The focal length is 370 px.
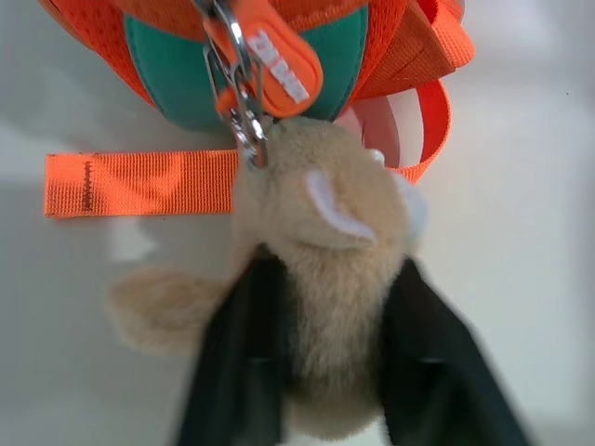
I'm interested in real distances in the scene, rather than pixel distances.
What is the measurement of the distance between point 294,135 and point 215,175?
6.1 centimetres

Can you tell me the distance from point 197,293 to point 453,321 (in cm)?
5.6

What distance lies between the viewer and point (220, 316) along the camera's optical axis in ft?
0.215

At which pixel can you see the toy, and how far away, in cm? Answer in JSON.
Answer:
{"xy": [335, 186], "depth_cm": 6.9}

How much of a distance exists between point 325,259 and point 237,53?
0.039 metres

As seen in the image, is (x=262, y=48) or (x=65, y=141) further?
(x=65, y=141)

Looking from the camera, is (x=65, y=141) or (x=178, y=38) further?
(x=65, y=141)

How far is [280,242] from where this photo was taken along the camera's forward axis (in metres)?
0.072

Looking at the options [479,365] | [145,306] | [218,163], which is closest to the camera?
[479,365]

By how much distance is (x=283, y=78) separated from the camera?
0.219ft

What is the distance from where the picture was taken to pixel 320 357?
0.067 m

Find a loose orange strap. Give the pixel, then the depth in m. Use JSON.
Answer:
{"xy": [140, 184], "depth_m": 0.128}

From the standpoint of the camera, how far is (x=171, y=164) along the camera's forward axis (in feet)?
0.423

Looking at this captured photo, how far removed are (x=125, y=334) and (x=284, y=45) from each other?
7.2 centimetres

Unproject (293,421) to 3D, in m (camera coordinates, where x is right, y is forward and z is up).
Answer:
(-0.001, 0.076, -0.041)

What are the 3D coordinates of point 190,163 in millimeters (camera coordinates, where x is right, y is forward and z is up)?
(-38, 129, 22)

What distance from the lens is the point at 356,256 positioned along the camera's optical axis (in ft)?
0.217

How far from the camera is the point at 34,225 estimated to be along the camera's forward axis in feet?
0.414

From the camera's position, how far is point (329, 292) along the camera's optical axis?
0.216ft
